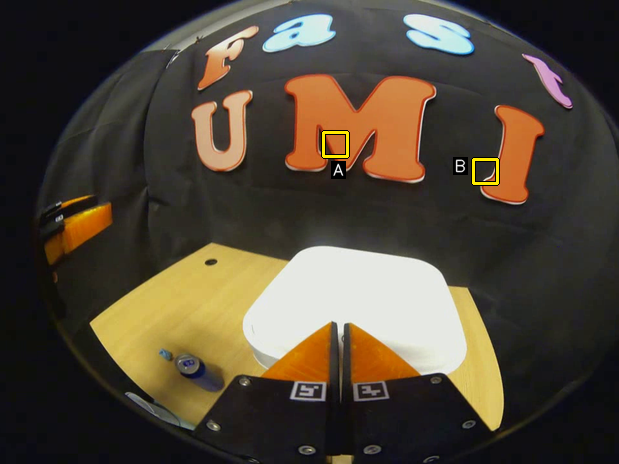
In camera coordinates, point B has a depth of 31.7 cm.
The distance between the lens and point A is 43.6 cm.
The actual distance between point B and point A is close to 35.9 cm.
